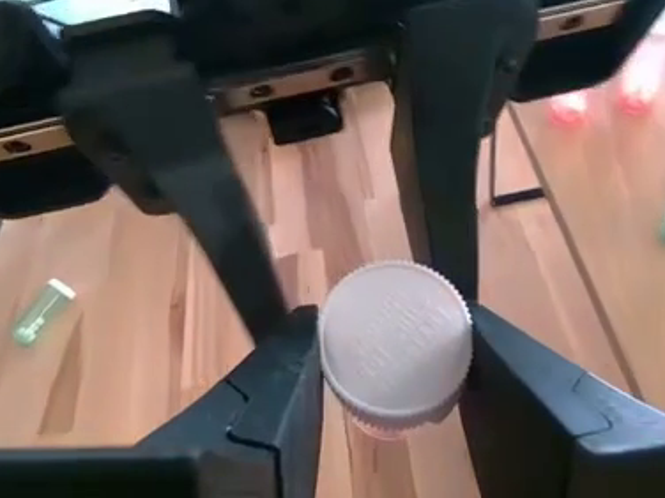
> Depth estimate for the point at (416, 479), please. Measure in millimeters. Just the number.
401
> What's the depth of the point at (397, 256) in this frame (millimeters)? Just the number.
509
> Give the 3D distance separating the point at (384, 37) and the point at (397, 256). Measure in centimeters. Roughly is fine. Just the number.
38
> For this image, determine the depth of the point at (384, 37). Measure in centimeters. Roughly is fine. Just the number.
13
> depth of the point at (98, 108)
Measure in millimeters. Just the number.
120
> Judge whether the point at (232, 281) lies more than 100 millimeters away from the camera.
Yes.
